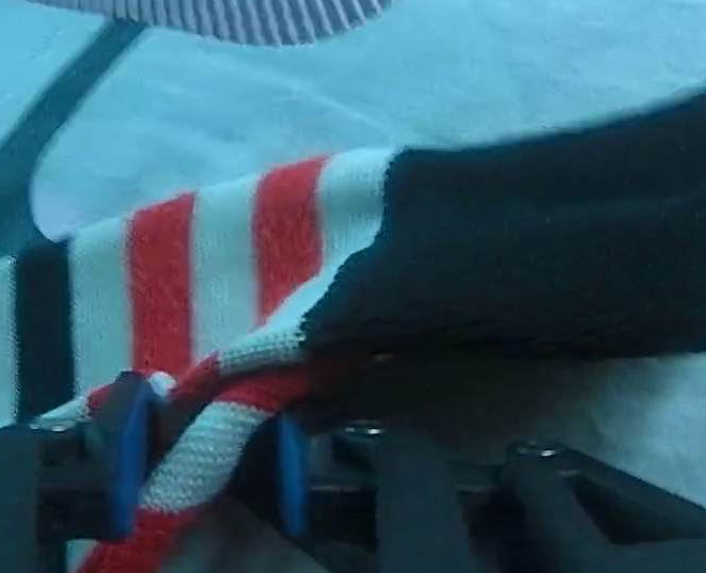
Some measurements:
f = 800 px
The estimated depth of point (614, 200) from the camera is 6 in.
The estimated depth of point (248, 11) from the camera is 9 in.
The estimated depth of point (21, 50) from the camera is 11 in.
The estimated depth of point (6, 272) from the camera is 8 in.
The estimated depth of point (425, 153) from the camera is 7 in.
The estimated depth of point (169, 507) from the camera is 5 in.
